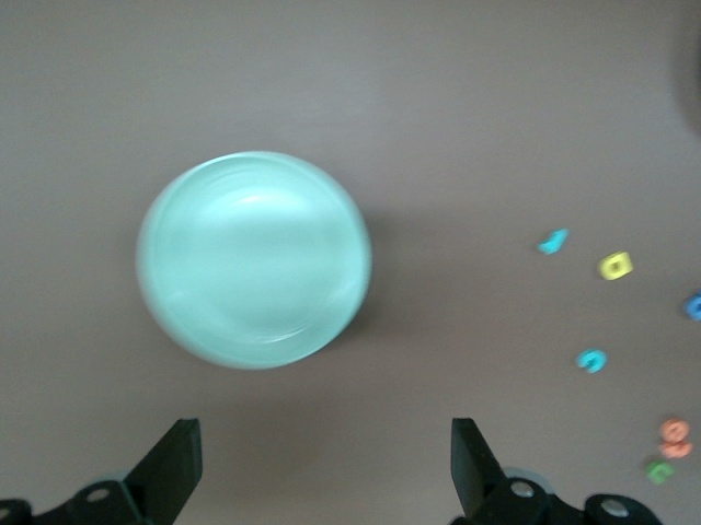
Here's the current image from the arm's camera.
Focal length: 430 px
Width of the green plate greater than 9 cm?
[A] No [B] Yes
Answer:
B
